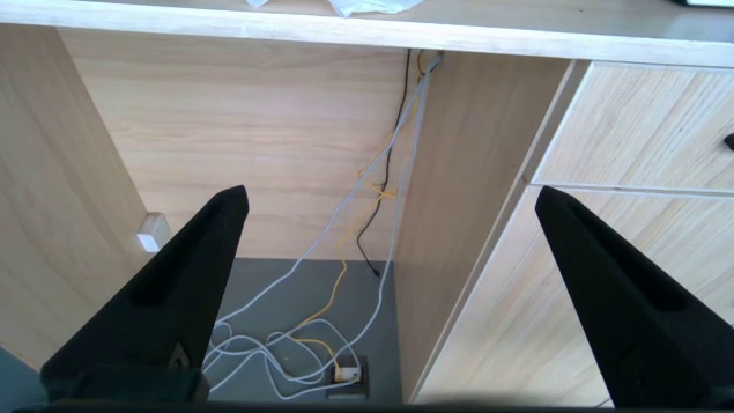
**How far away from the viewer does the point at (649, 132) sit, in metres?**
0.309 m

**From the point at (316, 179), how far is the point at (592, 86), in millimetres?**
857 mm

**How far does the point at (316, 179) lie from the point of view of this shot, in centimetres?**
108.1 cm

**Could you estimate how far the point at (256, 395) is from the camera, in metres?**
1.061 m

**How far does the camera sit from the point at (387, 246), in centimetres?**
128.1 cm

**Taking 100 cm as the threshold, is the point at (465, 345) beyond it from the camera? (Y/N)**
N

